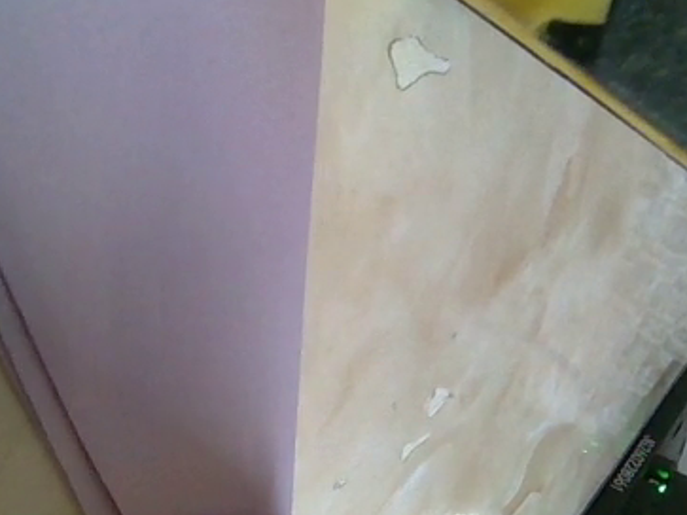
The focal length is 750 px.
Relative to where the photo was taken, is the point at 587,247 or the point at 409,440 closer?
the point at 409,440

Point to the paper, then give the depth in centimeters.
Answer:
[131,173], 7.2 centimeters

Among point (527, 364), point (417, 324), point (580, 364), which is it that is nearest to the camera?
point (417, 324)

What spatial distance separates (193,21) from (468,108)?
0.201 ft

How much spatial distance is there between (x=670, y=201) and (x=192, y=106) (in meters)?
0.221

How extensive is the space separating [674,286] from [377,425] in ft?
0.713

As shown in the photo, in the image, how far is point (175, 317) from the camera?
3.19 inches

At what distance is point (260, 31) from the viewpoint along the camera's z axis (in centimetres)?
8.0

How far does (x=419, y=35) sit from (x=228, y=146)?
0.038m

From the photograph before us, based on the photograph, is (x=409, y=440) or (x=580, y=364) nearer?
(x=409, y=440)

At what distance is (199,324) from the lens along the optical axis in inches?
3.32

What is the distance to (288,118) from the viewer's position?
87 mm

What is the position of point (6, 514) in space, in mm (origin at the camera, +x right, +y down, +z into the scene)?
(-34, 26, 71)

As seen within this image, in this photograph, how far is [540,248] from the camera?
17.1 centimetres

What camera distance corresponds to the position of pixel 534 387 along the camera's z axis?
0.663 ft

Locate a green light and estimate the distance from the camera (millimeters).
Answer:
(661,487), 344 millimeters

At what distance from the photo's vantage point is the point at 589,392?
0.837 feet

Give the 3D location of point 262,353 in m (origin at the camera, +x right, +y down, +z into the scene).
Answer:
(-0.011, 0.012, 0.095)

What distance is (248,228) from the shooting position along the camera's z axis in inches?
3.42
